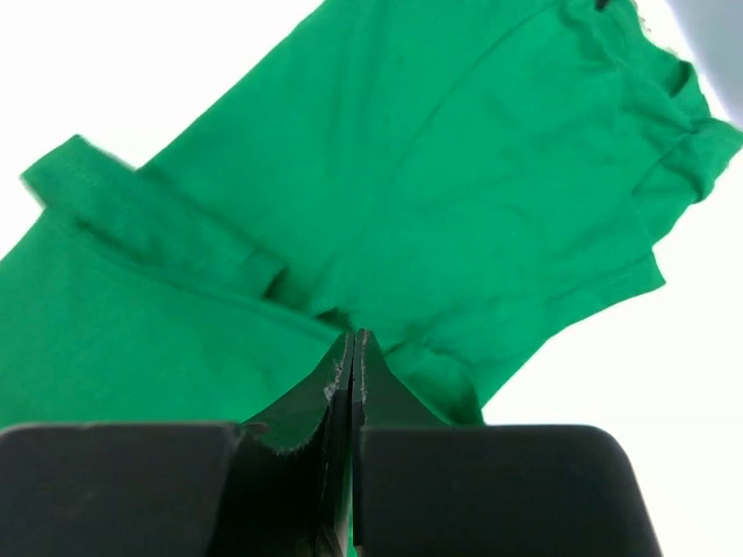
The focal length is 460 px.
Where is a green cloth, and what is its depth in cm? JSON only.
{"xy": [447, 176], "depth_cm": 23.7}
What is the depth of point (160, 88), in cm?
21.9
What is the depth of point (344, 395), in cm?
9.3
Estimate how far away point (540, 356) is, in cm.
27.1
